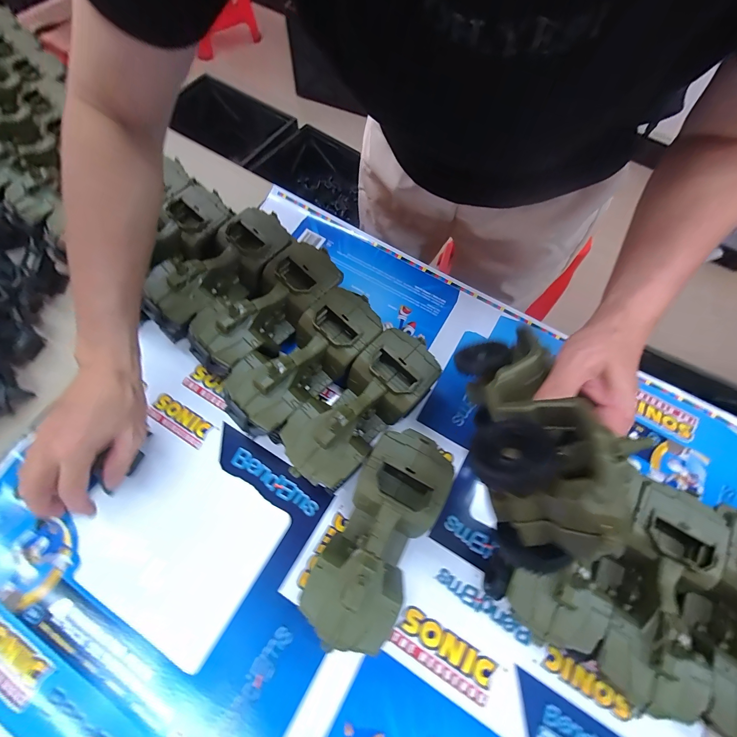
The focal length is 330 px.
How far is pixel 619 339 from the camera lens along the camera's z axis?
0.748 feet

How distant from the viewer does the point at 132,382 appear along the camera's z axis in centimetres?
29.6

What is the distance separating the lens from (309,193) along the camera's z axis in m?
1.130

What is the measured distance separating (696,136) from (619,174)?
0.107m

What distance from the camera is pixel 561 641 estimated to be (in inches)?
10.35

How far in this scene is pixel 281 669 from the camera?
300 mm

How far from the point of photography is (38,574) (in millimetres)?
315

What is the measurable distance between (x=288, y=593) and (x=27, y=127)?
0.697 m

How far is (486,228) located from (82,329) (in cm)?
48.6

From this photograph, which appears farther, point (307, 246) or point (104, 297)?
point (307, 246)

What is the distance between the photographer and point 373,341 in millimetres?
352

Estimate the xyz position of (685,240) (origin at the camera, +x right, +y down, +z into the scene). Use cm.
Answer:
(24.5, -9.8, 25.4)

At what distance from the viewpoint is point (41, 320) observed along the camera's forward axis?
41.9cm

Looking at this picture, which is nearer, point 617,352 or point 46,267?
point 617,352

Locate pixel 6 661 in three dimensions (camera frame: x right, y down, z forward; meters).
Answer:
(-0.320, 0.259, 0.291)

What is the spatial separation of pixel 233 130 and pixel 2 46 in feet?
2.953

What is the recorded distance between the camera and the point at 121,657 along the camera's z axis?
29.6 cm

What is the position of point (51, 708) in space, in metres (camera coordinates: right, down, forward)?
(-0.273, 0.293, 0.283)

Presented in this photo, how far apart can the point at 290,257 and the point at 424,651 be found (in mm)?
429

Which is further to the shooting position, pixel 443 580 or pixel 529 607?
pixel 443 580

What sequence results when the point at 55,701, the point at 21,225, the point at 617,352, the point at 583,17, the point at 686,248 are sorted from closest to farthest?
the point at 583,17
the point at 617,352
the point at 686,248
the point at 55,701
the point at 21,225

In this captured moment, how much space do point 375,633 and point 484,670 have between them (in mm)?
132

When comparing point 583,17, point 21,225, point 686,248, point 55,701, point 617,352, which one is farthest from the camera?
point 21,225
